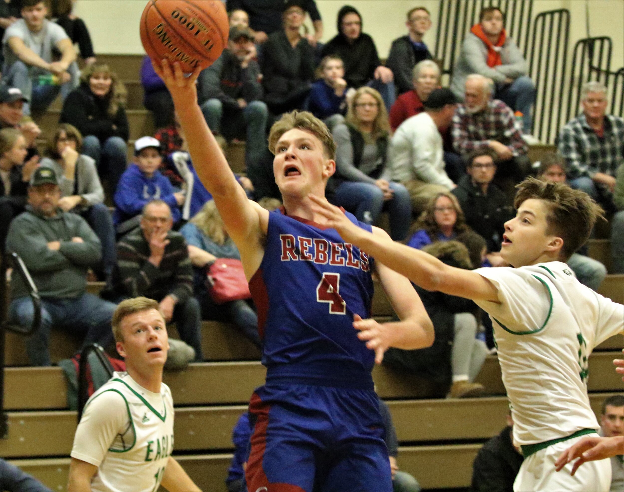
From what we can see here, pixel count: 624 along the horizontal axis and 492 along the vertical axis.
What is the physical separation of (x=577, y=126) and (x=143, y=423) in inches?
364

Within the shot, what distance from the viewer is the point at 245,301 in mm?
13710

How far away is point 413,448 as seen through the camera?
12.8 metres

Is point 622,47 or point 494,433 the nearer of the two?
point 494,433

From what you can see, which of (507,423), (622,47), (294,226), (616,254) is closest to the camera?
(294,226)

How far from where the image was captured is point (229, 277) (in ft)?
44.0

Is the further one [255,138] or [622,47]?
[622,47]

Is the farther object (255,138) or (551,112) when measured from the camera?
(551,112)

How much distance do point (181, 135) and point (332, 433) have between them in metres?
10.2

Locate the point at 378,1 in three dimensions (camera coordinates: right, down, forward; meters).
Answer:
(0.88, -3.24, 22.88)

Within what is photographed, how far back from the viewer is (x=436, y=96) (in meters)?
16.7

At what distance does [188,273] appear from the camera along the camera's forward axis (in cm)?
1311

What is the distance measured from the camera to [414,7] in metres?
21.2

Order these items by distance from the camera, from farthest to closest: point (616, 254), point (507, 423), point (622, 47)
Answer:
1. point (622, 47)
2. point (616, 254)
3. point (507, 423)

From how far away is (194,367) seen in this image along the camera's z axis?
1290 centimetres

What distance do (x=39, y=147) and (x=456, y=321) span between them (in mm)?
5055

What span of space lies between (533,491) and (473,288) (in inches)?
41.5

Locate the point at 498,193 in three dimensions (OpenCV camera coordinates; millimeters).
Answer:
(1673, -470, 15494)

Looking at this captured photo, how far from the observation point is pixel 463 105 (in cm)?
1694

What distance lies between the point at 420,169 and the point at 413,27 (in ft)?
13.0

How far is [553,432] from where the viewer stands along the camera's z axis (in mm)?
6442

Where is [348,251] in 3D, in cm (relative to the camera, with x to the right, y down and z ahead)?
(13, 2, 639)

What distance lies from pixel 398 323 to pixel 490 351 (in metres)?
8.63
